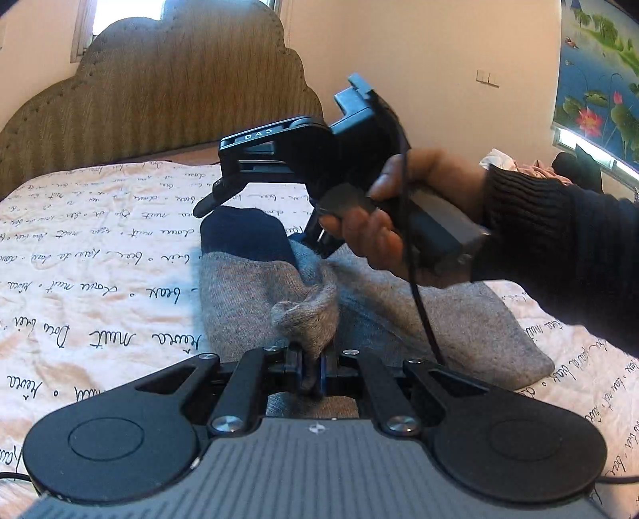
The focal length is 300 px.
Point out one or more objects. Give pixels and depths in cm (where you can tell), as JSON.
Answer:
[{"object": "script-printed bedsheet", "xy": [79, 247], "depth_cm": 29.4}, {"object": "padded olive headboard", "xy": [159, 100], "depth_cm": 86.2}, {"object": "grey knit sweater", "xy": [435, 319]}, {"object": "navy cuff", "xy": [243, 234]}]

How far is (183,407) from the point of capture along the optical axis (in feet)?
0.206

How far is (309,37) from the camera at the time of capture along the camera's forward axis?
153.3cm

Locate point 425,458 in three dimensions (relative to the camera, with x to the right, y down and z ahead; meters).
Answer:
(0.022, 0.038, 0.048)

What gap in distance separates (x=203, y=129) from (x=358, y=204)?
1201 millimetres

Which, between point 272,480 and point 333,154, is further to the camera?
point 333,154

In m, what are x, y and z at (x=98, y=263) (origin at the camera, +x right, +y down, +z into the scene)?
(-0.246, -0.005, 0.273)

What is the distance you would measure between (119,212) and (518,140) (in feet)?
7.092

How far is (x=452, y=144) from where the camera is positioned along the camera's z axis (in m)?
1.746

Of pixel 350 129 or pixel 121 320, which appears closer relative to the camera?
pixel 350 129

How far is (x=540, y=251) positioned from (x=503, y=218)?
0.110 ft

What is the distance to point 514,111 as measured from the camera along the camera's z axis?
145.5cm

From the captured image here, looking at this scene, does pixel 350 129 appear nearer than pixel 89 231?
Yes

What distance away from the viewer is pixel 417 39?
1.543 metres

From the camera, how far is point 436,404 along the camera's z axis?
67 mm

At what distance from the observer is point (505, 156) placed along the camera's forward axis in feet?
2.444

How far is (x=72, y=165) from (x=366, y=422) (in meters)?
1.043

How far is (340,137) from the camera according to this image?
0.195 metres
